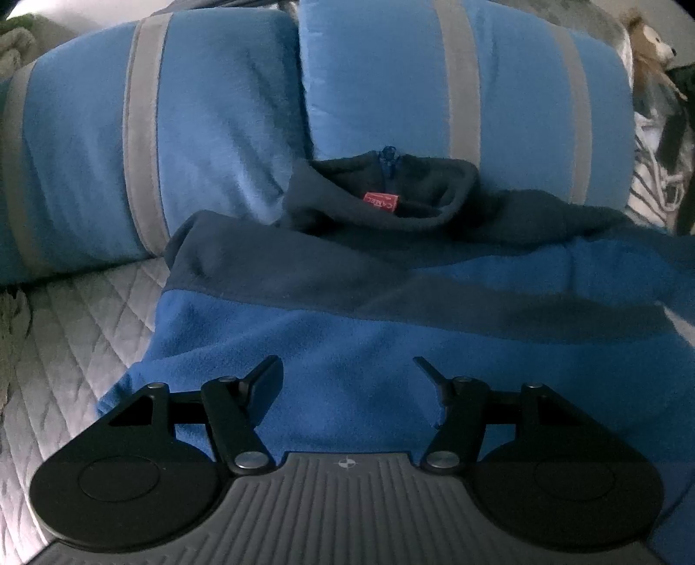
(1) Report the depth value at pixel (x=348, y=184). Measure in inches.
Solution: 13.5 in
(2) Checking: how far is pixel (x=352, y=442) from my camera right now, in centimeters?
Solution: 18.1 cm
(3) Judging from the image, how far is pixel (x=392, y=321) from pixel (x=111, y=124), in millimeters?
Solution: 363 mm
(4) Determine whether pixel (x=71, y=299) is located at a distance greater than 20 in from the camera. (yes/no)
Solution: no
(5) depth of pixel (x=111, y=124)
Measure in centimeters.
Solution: 25.2 cm
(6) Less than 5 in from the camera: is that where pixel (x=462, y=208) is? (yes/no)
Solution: no
